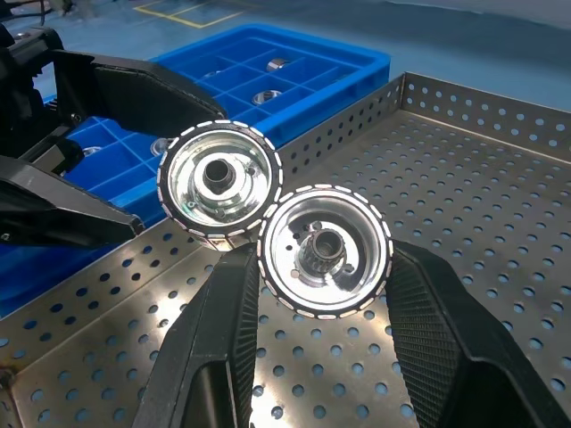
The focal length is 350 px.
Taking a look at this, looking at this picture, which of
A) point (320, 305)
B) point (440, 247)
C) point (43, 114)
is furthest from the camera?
point (440, 247)

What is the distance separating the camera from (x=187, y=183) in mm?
113

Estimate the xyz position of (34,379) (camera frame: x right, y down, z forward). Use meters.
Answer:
(-0.154, 0.104, 0.218)

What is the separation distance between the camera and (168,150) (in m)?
0.113

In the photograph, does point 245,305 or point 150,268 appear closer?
point 245,305

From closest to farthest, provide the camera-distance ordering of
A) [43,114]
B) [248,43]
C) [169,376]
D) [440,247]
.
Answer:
[169,376] < [43,114] < [440,247] < [248,43]

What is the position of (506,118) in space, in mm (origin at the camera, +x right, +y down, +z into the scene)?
(214, -91, 331)

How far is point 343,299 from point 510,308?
0.604 feet

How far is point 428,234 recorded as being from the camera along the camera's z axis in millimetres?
267

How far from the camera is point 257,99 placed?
42.9cm

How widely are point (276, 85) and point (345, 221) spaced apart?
1.238 ft

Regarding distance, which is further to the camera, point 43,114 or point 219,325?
point 43,114

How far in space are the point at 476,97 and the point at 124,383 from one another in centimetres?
38.2

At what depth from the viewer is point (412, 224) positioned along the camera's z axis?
277 millimetres

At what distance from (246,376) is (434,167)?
306 mm

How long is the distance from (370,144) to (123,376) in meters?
0.296

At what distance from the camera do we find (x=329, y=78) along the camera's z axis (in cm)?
42.1

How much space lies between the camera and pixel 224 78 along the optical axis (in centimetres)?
49.0

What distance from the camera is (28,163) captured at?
109 mm

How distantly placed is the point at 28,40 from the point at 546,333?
0.978 feet

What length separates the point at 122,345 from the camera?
0.230 metres

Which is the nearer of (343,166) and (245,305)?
(245,305)

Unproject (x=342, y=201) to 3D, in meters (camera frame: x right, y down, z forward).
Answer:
(0.017, -0.003, 0.098)
